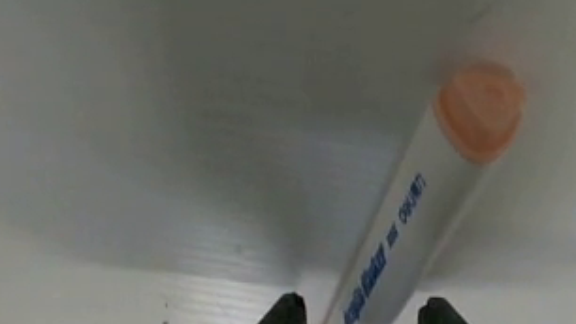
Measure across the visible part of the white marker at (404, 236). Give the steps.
True span ≈ 1.2 cm
Edges: (374, 217), (433, 255)
Span in pixels = sqrt((433 - 374)^2 + (255 - 217)^2) = 70 px
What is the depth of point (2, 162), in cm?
12.3
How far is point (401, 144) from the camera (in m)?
0.116
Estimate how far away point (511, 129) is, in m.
0.102
